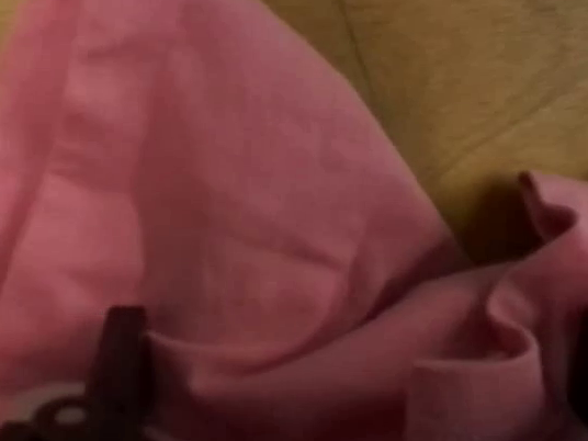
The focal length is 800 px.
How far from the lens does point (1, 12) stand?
160mm

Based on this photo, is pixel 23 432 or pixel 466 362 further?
pixel 466 362

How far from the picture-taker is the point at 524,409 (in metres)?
0.16

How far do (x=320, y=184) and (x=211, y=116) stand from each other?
27 millimetres

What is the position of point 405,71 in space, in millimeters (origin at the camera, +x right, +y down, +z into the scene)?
(25, -34, 186)

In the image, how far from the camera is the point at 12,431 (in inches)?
4.51

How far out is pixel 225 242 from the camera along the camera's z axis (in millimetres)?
164

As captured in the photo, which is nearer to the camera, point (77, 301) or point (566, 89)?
point (77, 301)

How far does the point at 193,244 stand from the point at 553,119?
0.303 feet

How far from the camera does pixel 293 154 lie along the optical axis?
0.550ft

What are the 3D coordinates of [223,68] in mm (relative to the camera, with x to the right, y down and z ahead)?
(-15, -31, 165)

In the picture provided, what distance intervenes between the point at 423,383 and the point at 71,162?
0.08 m

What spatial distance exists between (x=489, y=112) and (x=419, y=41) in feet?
0.08

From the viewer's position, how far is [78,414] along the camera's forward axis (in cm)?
11.2

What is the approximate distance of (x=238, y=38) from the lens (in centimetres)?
16.6

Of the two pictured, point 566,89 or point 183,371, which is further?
point 566,89

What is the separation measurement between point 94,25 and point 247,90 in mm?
34

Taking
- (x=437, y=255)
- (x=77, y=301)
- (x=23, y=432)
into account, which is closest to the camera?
(x=23, y=432)

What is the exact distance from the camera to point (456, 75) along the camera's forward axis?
0.623 feet

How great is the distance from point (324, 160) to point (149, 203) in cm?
3.7

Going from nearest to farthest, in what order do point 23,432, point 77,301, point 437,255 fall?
point 23,432, point 77,301, point 437,255

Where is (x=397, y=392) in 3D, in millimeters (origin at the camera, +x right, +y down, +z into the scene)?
(20, 34, 164)

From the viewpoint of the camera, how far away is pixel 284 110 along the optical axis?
0.17 m
